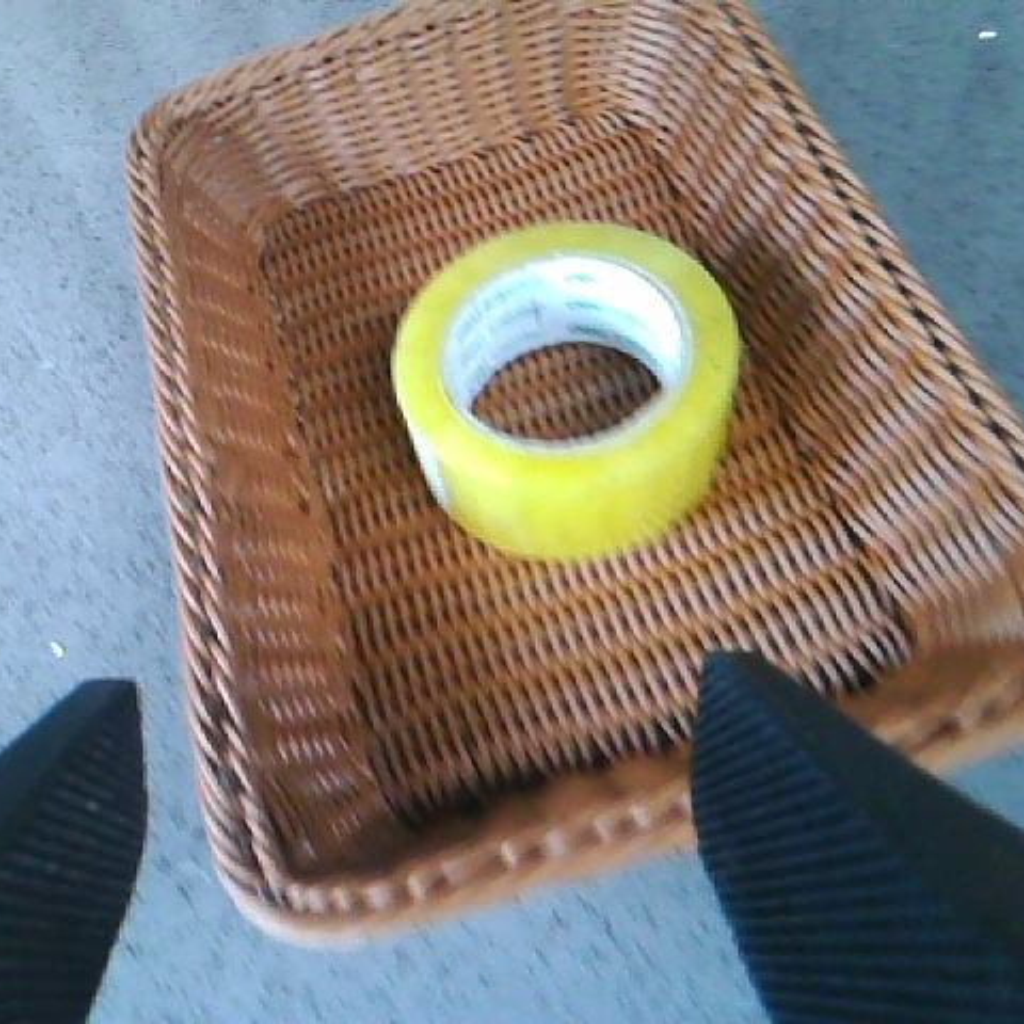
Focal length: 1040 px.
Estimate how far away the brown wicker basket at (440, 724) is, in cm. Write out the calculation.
Actual size ≈ 23.9 cm
Endpoints: (174, 531), (941, 311)
Size in pixels = √((941 − 174)² + (531 − 311)²) = 798 px
Depth = focal length × actual size / size in pixels = 1040 × 23.9 / 798 = 31.1 cm
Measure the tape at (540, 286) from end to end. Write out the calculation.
Actual size ≈ 10.5 cm
Endpoints: (409, 425), (738, 352)
Size in pixels = √((738 − 409)² + (425 − 352)²) = 337 px
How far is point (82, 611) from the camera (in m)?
0.39
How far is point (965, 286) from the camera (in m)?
0.39
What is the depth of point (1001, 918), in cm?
6.7
